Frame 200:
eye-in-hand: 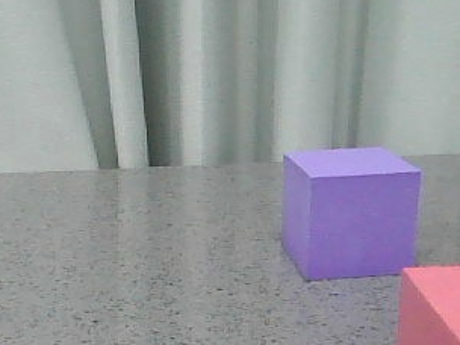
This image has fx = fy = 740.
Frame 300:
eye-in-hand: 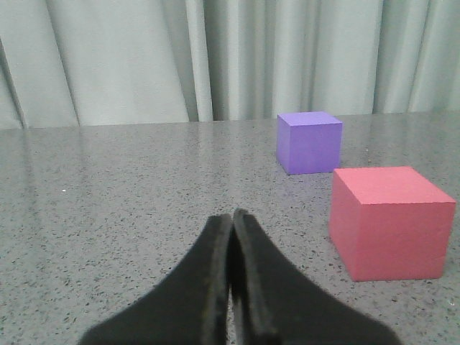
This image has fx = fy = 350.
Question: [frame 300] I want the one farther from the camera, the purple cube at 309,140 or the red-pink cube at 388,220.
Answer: the purple cube

